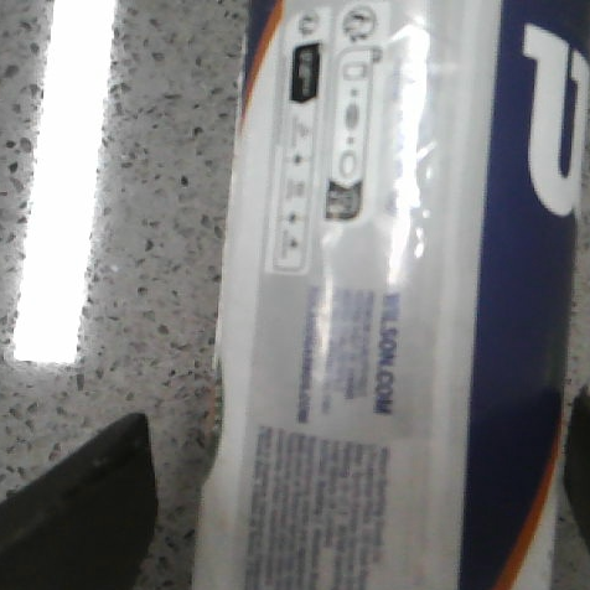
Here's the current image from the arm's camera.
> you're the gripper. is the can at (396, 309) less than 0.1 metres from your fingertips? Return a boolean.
true
